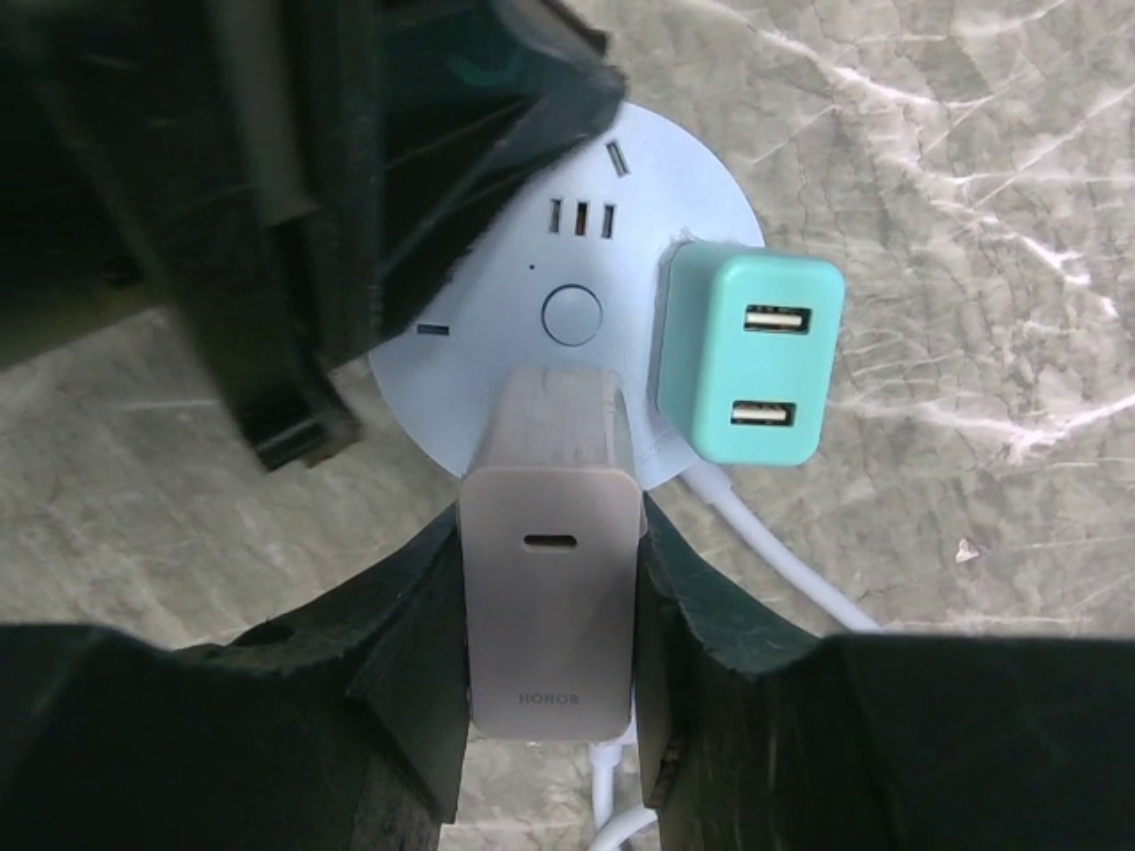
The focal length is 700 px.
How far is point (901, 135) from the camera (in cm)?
17.7
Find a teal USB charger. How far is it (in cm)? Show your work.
Location: (751, 327)
Opposite edges: (728, 464), (758, 248)
Apparent size = √((758 − 728)² + (464 − 248)²) = 218 px
Real size ≈ 4.2 cm
Depth = focal length × real size / apparent size = 700 × 4.2 / 218 = 13.5 cm
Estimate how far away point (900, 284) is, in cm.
18.8
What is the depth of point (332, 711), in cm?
6.1
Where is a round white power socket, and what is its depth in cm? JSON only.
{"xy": [557, 288], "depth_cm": 16.1}
